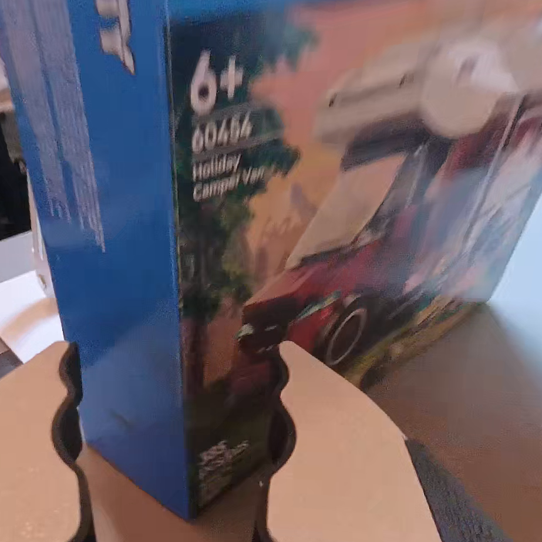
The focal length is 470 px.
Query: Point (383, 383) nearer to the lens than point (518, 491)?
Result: no
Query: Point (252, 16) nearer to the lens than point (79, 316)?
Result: yes
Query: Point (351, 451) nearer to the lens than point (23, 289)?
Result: yes
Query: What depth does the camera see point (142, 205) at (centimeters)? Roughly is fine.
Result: around 12 centimeters
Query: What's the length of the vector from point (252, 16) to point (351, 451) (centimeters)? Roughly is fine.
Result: around 9 centimeters
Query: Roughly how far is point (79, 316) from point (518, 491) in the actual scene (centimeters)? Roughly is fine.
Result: around 20 centimeters
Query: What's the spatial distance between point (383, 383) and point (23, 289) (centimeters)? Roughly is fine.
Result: around 25 centimeters
